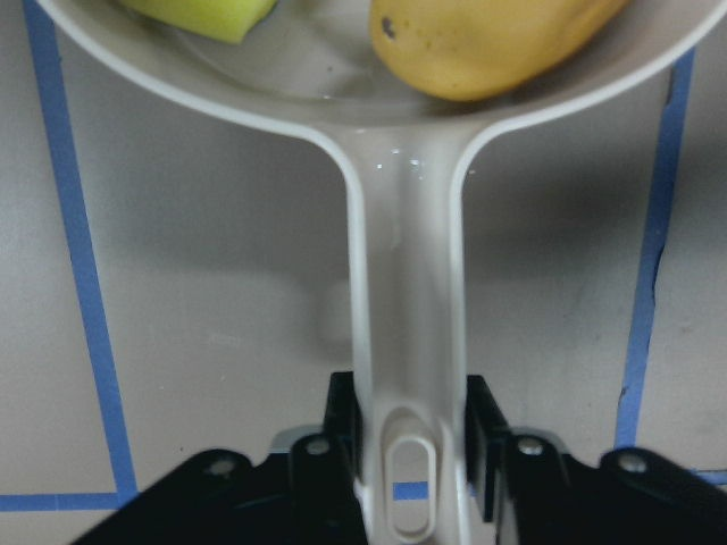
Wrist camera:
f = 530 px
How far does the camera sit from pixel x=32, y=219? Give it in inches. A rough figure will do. Close to 8in.
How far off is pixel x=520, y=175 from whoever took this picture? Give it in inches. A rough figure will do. 8in, roughly.
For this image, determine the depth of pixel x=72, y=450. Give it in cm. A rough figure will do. 24cm.
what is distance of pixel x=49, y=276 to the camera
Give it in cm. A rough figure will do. 22cm.
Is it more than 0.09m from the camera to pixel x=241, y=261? Yep
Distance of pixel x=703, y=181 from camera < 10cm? Nope
